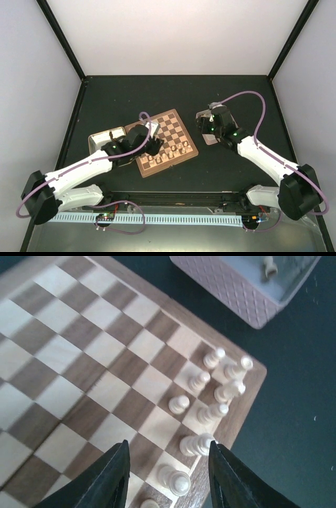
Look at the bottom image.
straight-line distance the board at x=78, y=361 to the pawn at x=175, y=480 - 13.7 centimetres
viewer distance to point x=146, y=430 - 19.0 centimetres
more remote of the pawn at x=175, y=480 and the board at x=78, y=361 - the board
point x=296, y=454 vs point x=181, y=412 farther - point x=296, y=454
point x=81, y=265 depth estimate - 22.9 centimetres
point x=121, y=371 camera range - 20.1 centimetres
